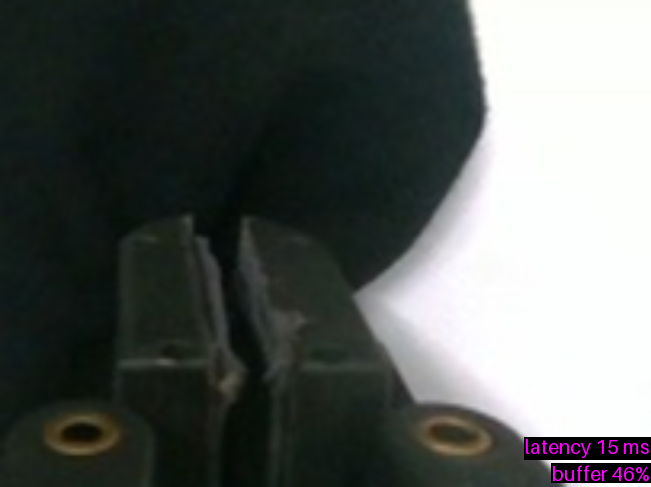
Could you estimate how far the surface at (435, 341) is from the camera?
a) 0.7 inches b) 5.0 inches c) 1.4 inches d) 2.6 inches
b
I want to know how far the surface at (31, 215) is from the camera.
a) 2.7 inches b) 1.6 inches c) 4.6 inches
c
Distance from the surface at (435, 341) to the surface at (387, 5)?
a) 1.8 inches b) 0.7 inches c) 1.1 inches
a
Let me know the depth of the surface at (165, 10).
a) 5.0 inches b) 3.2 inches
a
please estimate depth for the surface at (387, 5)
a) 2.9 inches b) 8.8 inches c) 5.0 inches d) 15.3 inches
c
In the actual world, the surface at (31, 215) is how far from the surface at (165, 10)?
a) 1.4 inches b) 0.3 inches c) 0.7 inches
a
